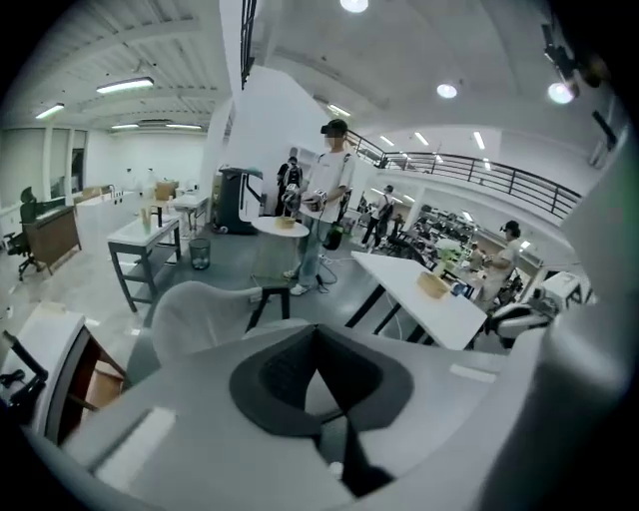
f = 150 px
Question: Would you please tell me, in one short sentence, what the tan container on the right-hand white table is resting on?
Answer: The tan container is on top of the white table.

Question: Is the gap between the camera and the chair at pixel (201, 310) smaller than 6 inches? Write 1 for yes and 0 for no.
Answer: 0

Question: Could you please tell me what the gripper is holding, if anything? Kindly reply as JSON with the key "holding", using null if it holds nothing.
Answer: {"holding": null}

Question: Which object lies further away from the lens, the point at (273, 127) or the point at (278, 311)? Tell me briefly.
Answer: The point at (273, 127) is more distant.

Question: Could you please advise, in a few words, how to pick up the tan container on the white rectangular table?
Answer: Grip its sides gently and keep it level.

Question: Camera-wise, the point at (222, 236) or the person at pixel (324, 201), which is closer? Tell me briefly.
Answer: The person at pixel (324, 201) is nearer.

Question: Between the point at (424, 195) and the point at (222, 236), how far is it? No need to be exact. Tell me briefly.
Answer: It comes to 231 inches.

